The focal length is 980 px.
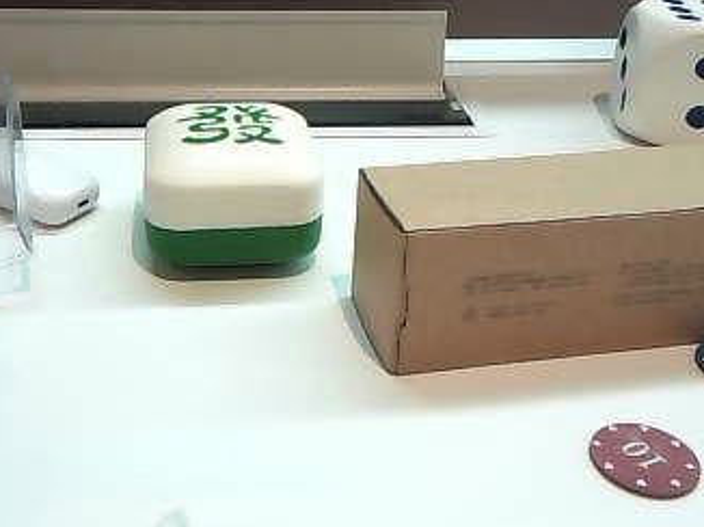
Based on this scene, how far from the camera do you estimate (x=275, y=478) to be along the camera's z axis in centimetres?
35.5

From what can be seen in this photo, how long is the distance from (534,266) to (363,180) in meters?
0.081

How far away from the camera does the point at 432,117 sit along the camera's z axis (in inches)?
26.37

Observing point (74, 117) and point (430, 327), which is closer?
point (430, 327)

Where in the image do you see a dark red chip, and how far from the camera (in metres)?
(644,458), 0.376 metres

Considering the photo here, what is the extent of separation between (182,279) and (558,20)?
1.422 feet

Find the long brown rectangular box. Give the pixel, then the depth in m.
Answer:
[655,249], 0.418 m

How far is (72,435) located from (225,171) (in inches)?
5.55

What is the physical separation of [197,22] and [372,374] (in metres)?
0.371

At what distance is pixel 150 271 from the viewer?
0.474 meters

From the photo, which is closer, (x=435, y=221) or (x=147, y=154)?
(x=435, y=221)

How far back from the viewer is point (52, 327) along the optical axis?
0.427 metres

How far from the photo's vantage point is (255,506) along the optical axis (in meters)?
0.342

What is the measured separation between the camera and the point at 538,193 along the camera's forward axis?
41.8 centimetres

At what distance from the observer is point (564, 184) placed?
429 millimetres

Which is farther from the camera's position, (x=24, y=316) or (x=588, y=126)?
(x=588, y=126)

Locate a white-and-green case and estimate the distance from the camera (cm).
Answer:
[236, 186], 44.6 cm

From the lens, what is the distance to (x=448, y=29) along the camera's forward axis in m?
0.759

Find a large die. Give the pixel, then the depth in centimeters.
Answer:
(692, 68), 61.5 centimeters

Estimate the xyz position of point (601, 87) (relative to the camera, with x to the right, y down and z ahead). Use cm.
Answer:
(18.5, -13.2, 74.0)

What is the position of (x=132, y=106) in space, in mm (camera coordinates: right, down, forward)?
(-152, -109, 667)
